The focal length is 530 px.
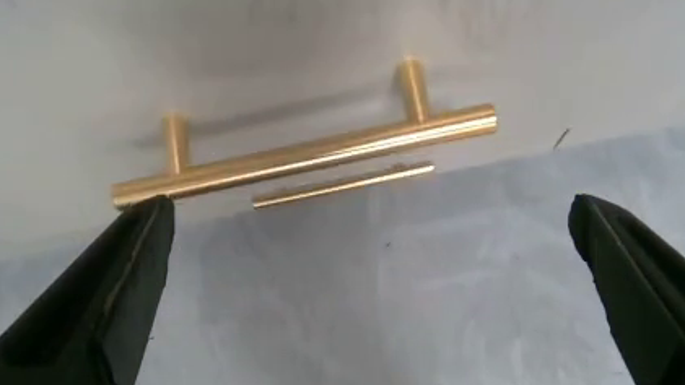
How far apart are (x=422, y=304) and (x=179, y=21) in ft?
1.63

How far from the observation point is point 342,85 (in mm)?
302

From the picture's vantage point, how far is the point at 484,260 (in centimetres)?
65.0

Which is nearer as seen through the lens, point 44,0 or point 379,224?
point 44,0

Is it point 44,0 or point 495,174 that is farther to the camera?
point 495,174

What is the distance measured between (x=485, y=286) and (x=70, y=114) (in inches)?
20.11

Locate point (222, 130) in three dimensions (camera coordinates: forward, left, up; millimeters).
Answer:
(320, 73, 37)

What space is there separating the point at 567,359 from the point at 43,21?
61.4 cm

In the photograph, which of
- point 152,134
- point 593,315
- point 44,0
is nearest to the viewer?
point 44,0

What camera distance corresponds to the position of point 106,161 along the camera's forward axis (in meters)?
0.33

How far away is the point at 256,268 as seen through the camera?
26.65 inches

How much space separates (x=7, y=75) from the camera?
23.5 cm

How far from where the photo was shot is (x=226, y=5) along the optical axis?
0.742ft

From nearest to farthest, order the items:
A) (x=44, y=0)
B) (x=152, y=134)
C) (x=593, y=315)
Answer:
(x=44, y=0)
(x=152, y=134)
(x=593, y=315)

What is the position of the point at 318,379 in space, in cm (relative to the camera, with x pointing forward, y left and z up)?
(63.7, 3.0, -23.1)

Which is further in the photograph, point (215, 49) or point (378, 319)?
point (378, 319)

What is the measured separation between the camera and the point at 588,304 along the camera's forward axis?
0.62 meters

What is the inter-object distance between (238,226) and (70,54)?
47.1cm

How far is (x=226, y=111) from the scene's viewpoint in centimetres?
30.2

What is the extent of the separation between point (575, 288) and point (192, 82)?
21.07 inches

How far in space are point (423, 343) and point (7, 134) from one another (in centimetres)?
50.0

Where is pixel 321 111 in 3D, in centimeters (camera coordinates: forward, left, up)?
(32.3, 1.3, 4.9)

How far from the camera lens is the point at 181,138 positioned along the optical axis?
0.31m
